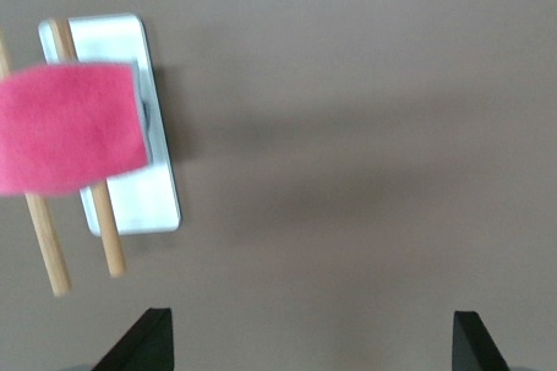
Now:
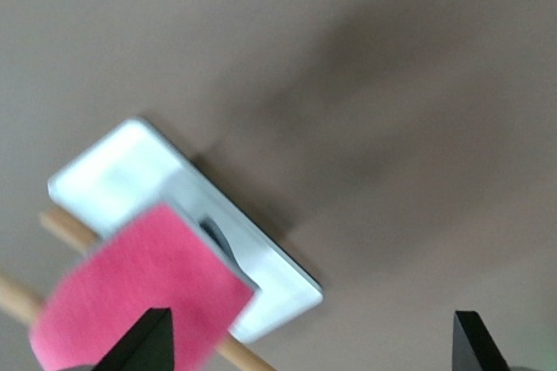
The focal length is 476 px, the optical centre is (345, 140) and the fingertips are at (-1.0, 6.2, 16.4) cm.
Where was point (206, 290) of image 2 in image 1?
[118, 139]
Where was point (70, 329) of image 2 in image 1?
[22, 95]
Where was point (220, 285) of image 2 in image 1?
[129, 143]
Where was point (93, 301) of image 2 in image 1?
[45, 93]
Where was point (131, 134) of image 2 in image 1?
[129, 24]
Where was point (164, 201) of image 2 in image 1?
[130, 66]
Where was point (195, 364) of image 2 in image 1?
[77, 179]
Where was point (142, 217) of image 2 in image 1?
[110, 65]
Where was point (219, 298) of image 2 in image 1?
[123, 150]
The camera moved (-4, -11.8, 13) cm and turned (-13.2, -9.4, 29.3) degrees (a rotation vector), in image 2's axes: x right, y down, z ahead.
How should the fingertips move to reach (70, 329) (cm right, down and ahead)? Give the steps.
Match in image 1: (22, 95)
Lens distortion: small
With the camera's turn undone = (22, 95) rotated by (13.2, 9.4, -29.3) degrees = (112, 130)
Disparity in y = 130 - 329 = -199 px
Pixels from centre = 130 - 140 = -10 px
Depth = (focal length · move down - pixels from centre · move ahead) / disparity = (476 · (-11.8) - (-10) · 13) / (-199) = (-5616.8 - (-130)) / (-199) = -5486.8 / (-199) = 27.6 cm
Right of the camera ≈ -16.1 cm
Down from the camera ≈ 11.2 cm
From the fingertips = (right, down, depth) - fingertips = (-16.1, 11.2, 27.6) - (-1.0, 6.2, 16.4) = (-15.1, 5.0, 11.2) cm
Is that point where the fingertips would close? no
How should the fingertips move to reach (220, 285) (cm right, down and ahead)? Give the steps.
Match in image 1: (129, 143)
Lens distortion: small
With the camera's turn undone = (129, 143) rotated by (13.2, 9.4, -29.3) degrees = (215, 121)
Disparity in y = 121 - 285 = -164 px
Pixels from centre = 121 - 140 = -19 px
Depth = (focal length · move down - pixels from centre · move ahead) / disparity = (476 · (-11.8) - (-19) · 13) / (-164) = (-5616.8 - (-247)) / (-164) = -5369.8 / (-164) = 32.7 cm
Right of the camera = (x - centre x) · depth / focal length = (220 - 345) · 32.7 / 476 = -8.6 cm
Down from the camera = (y - centre y) · depth / focal length = (285 - 140) · 32.7 / 476 = 10.0 cm
From the fingertips = (right, down, depth) - fingertips = (-8.6, 10.0, 32.7) - (-1.0, 6.2, 16.4) = (-7.6, 3.8, 16.3) cm
Is that point where the fingertips would close? no
